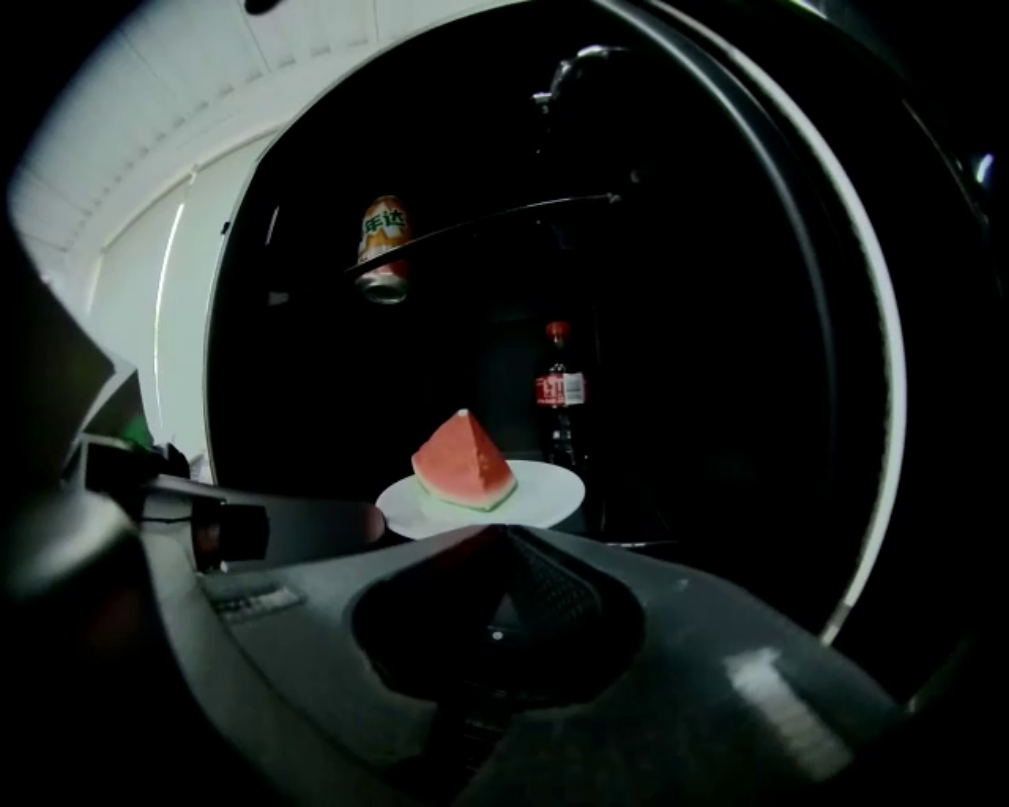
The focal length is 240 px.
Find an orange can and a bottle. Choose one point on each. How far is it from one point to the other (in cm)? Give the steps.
Orange can: pixel (387, 227), depth ~ 19.1 cm
Bottle: pixel (558, 379), depth ~ 22.8 cm
Offset in the image plane ~ 22.8 cm
Depth offset = 22.8 - 19.1 = 3.7 cm
Total distance = sqrt(offset in the image plane**2 + depth offset**2) = sqrt(22.8**2 + 3.7**2) = 23.1 cm
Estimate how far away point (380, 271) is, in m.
0.194
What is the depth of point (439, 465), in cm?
16.1
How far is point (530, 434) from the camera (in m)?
0.344
